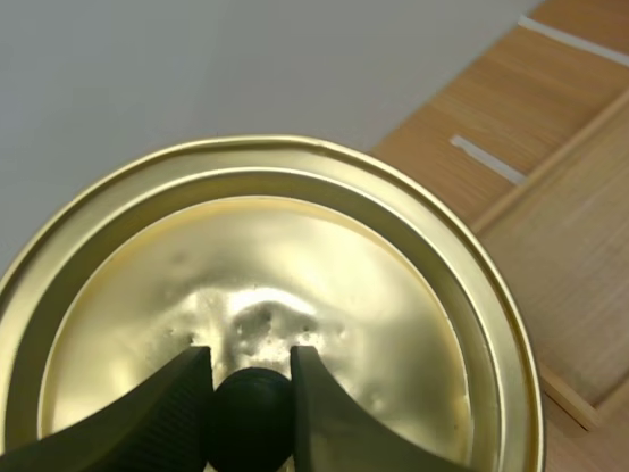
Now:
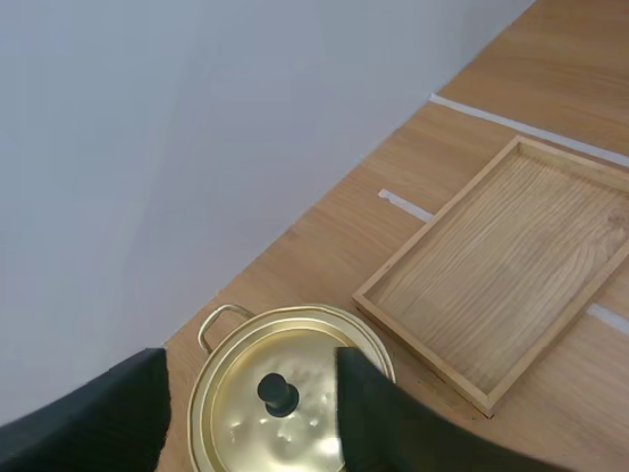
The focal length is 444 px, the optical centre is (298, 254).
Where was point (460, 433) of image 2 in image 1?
on the gripper
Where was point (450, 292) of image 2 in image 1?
[544, 274]
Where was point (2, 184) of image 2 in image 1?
out of view
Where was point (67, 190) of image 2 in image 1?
[80, 124]
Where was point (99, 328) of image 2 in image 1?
hidden
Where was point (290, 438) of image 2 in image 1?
hidden
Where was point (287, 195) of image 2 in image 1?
[343, 136]
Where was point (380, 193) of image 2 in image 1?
[453, 141]
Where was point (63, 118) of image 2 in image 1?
[73, 21]
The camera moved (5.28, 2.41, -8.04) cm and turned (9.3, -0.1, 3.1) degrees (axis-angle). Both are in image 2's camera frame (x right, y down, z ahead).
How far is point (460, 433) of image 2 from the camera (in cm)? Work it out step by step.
Match in image 1: it moves with the camera, so can't triangulate
Depth ≈ 7.0 cm
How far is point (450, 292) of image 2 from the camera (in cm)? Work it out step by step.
Match in image 1: (544, 274)
Lens distortion: small
Corrected for the turn = (544, 274) rotated by (-9.3, 0.1, -3.1) degrees = (552, 334)
Shift in x = 552 - 450 = 102 px
Pixels from centre = 552 - 298 = 254 px
Depth = (focal length * move right - pixels from centre * move ahead) / shift = (444 * 5.28 - 254 * (-8.04)) / 102 = (2344.32 - (-2042.16)) / 102 = 4386.48 / 102 = 43.0 cm
